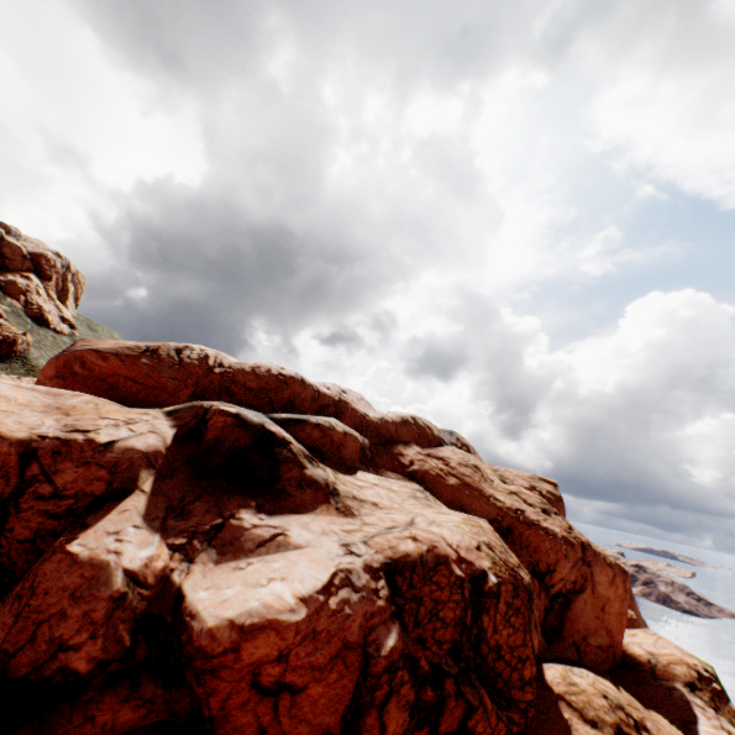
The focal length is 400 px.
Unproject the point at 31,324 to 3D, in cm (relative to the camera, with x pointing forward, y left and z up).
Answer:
(6556, 5624, 696)

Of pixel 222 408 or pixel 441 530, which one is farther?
pixel 222 408

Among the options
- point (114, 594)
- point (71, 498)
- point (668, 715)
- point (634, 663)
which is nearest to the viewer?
point (114, 594)

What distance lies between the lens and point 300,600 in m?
12.8

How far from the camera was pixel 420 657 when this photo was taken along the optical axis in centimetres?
1381

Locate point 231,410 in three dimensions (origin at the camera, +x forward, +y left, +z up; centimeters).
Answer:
(2209, 766, -253)

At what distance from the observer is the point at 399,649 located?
44.5 feet

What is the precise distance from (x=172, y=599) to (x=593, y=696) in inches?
805

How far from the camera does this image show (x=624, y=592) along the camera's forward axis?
109 feet

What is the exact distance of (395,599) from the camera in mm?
15012

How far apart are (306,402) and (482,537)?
49.7 feet

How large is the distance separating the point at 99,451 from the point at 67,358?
12.9 m

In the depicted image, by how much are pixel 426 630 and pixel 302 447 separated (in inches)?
467

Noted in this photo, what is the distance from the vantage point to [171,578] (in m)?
14.1

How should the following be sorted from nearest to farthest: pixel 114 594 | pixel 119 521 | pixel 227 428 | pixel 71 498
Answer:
pixel 114 594, pixel 119 521, pixel 71 498, pixel 227 428

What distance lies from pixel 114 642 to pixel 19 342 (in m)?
58.1

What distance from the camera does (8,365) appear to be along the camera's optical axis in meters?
51.2

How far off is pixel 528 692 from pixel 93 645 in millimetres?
16577

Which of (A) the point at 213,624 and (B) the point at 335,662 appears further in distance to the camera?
(B) the point at 335,662

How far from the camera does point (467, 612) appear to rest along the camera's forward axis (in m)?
15.6

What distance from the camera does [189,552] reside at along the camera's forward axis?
604 inches

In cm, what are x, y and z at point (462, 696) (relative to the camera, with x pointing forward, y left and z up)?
(1341, -329, -1145)

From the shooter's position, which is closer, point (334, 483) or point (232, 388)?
point (334, 483)
